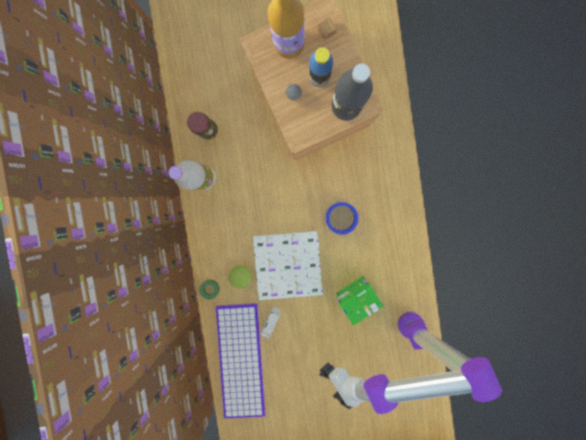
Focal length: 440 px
Estimate the true distance between the box located at (271, 322) and the block located at (327, 28). I need it in metres.
Roughly 0.81 m
Which is farther away in this picture, the block located at (327, 28) or the box located at (271, 322)?
The box
So how far away from us is the surface at (228, 408) in this picture, in metres?
Roughly 1.38 m
Which is the closer of the two, the surface at (466, 283) or the surface at (211, 169)?
The surface at (211, 169)
What's the distance from my viewpoint to the surface at (482, 116), in metres?
Roughly 2.14 m
I'd like the distance from the camera to the surface at (228, 361). I need it in metres.
Roughly 1.37 m
How far is the surface at (493, 98) from me, looking through this camera, in metres?
Roughly 2.14 m
Depth to the surface at (401, 16), please. I need it in metres.
Roughly 2.13 m
